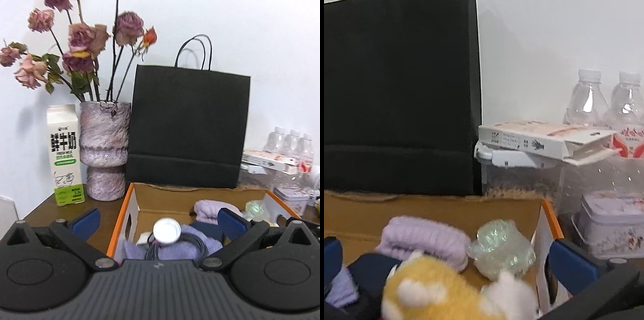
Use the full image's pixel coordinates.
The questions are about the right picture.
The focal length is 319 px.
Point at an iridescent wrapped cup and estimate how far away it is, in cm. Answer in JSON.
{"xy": [503, 249], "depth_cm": 31.2}
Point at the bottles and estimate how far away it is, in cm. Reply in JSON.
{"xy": [625, 109], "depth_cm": 41.2}
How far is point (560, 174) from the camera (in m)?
0.374
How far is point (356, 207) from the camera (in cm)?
41.3
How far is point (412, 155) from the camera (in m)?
0.398
